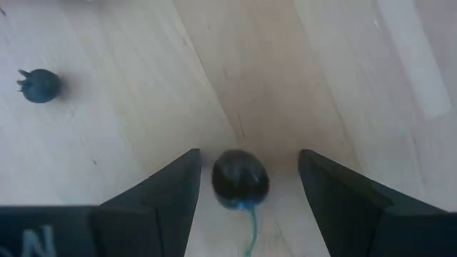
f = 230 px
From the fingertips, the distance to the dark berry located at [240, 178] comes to 1 centimetre.
